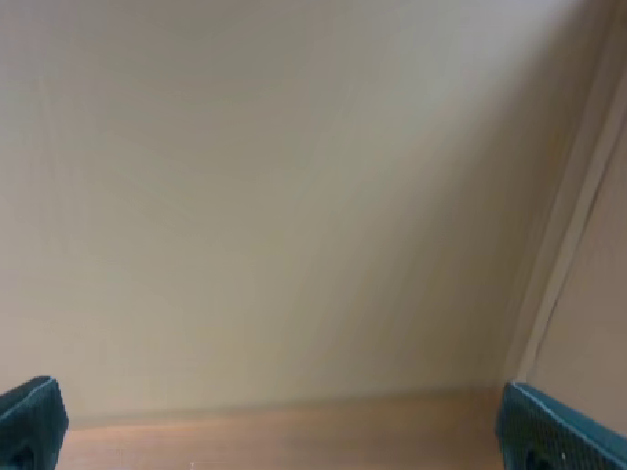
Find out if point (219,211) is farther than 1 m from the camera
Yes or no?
no
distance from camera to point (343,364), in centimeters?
79.2 cm
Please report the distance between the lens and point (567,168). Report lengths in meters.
0.704 m
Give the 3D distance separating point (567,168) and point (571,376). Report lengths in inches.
13.5 in
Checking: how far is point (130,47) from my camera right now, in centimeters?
50.2 cm
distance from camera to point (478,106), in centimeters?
62.9 cm
